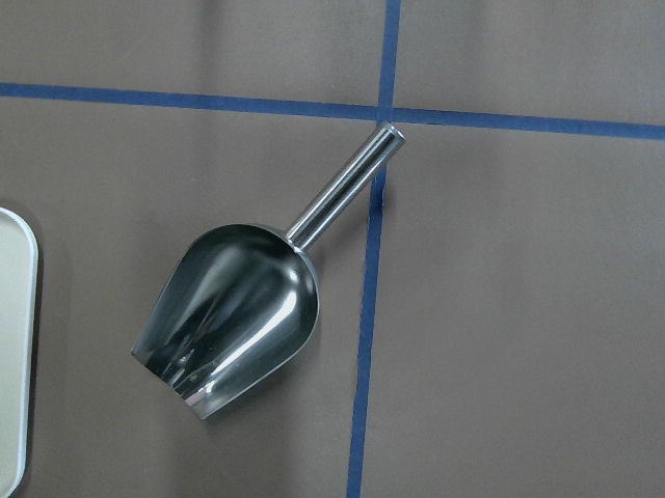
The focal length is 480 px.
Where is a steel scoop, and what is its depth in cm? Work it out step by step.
Pixel: (236, 310)
Edge pixels: (166, 383), (398, 131)
Apparent size = √((398 - 166)² + (383 - 131)²) = 343 px
Real size ≈ 23.4 cm
Depth = focal length · real size / apparent size = 480 · 23.4 / 343 = 32.7 cm
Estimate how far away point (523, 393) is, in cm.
34.4
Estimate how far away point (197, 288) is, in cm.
31.8
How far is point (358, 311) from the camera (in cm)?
34.6
